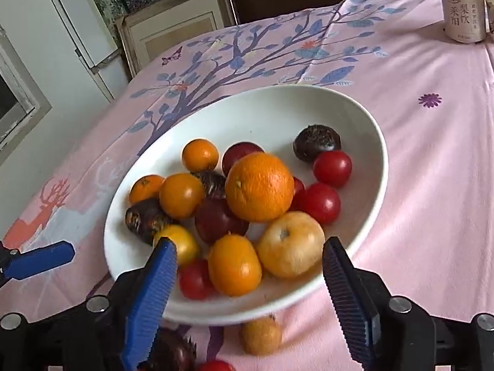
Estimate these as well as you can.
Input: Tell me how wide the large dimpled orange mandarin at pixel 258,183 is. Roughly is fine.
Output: 45mm
